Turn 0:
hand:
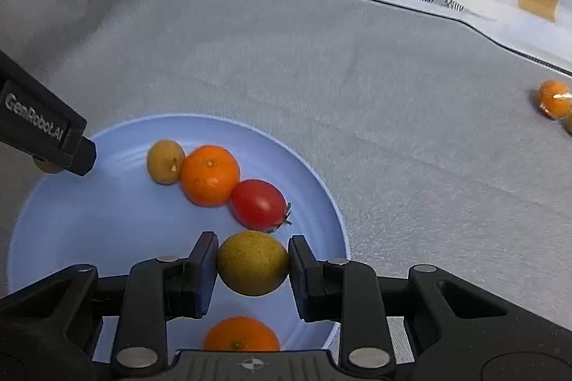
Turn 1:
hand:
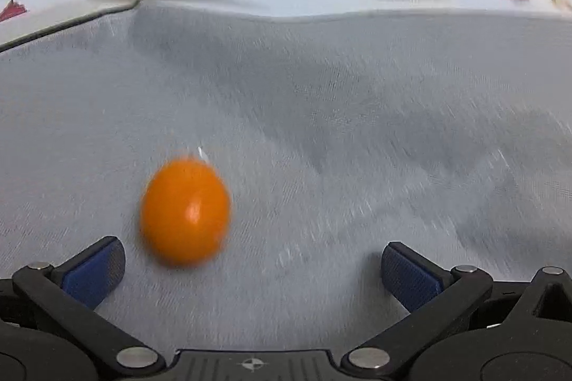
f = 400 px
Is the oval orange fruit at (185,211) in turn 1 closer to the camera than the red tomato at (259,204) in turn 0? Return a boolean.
true
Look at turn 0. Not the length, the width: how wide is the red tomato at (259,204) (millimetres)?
35
